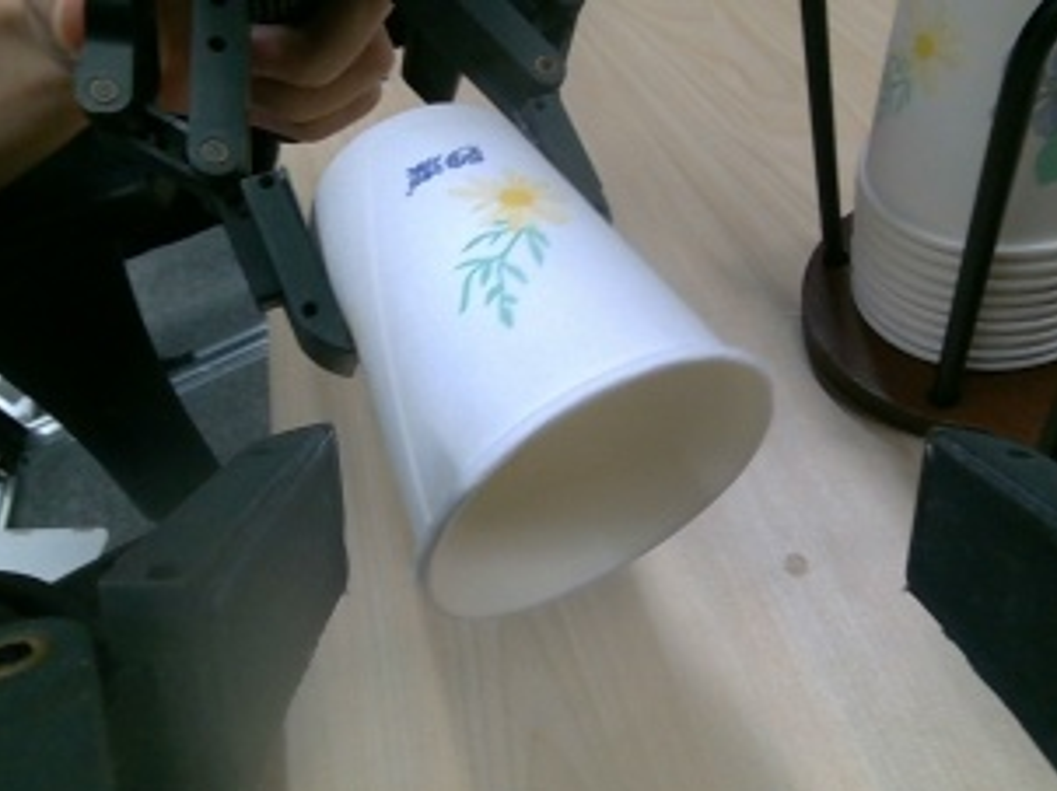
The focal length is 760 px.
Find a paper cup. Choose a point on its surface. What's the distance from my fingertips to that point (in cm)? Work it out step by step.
Where the fingertips would meet: at (618, 477), depth ≈ 11.2 cm
Paper cup: at (572, 411), depth ≈ 9.9 cm
Forward = object depth - fingertip depth = 9.9 - 11.2 = -1.3 cm
Right of the fingertips ≈ -0.7 cm
Down from the fingertips ≈ -1.0 cm
Total distance = sqrt(forward^2 + right^2 + down^2) = sqrt((-1.3)^2 + (-0.7)^2 + (-1.0)^2) = 1.8 cm
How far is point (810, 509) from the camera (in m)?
0.21
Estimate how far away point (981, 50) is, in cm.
15.3
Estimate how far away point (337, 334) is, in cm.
14.4
